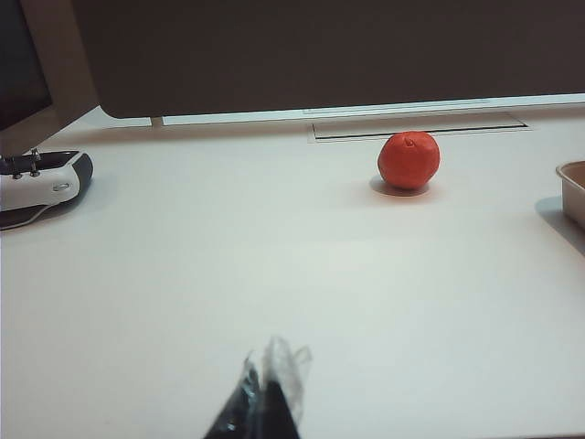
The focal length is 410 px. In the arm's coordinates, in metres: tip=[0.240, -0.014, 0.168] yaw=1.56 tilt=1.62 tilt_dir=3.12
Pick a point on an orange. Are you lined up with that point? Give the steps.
Orange: pixel (409, 160)
Spot straight below the gripper: below the picture
Error right in the picture ≈ 0.133 m
Error up in the picture ≈ 0.409 m
Picture right, in the arm's axes = (cos(yaw), sin(yaw)) = (cos(1.56), sin(1.56)) = (0.011, 1.000)
Picture up, in the arm's axes = (-sin(yaw), cos(yaw)) = (-1.000, 0.011)
Move = error right * picture right + error up * picture up = 0.133 * (0.011, 1.000) + 0.409 * (-1.000, 0.011) = (-0.408, 0.137) m
Target = tip + move = (0.240, -0.014) + (-0.408, 0.137) = (-0.168, 0.123) m
Distance to move = sqrt((-0.408)^2 + 0.137^2) = 0.430 m
Lined up (within 0.02 m)? 0.430 >= 0.02, so no
